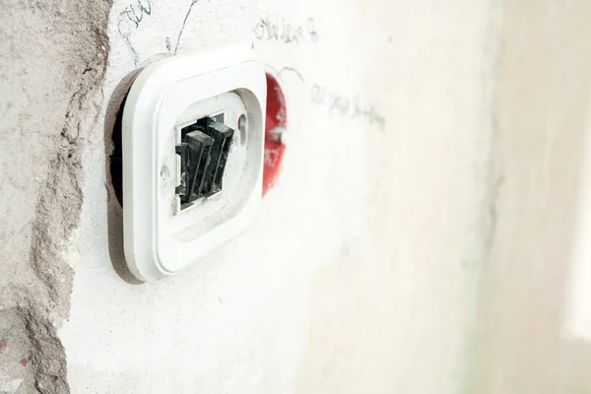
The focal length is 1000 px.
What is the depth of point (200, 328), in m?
0.403
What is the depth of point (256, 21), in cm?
40.6
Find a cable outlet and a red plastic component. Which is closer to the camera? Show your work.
Cable outlet: pixel (190, 159), depth ≈ 35.2 cm
Red plastic component: pixel (271, 136), depth ≈ 44.5 cm
Comparison: 35.2 < 44.5
Closer: cable outlet
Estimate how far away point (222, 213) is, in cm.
38.7
